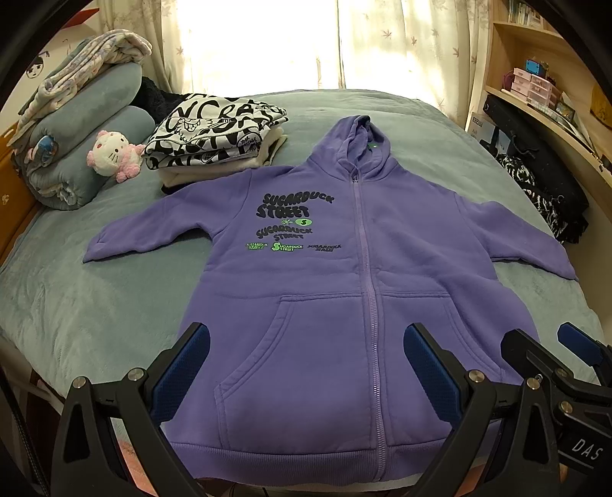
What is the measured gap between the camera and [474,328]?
9.43 inches

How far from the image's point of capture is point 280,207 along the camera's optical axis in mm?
425

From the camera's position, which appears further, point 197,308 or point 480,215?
point 480,215

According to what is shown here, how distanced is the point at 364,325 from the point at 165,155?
0.507 meters

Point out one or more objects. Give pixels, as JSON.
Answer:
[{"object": "grey-blue bed", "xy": [96, 306]}]

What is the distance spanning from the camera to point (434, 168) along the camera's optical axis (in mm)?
525

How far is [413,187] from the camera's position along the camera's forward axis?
1.513 ft

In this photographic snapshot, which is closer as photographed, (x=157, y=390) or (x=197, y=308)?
(x=157, y=390)

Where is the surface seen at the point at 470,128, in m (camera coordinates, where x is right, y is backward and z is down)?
(1.028, -1.013, -0.816)

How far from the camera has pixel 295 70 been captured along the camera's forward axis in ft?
3.318

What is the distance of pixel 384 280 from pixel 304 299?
0.372 feet

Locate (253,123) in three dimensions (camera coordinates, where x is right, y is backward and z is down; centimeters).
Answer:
(-10.6, -42.2, -28.3)

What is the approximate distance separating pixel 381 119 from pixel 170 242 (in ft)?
2.650

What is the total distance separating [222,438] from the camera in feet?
0.557

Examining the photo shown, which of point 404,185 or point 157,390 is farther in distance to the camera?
point 404,185

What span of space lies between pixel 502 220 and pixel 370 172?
1.074 feet

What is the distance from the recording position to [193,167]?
0.448 meters

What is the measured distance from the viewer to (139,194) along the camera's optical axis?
20.16 inches
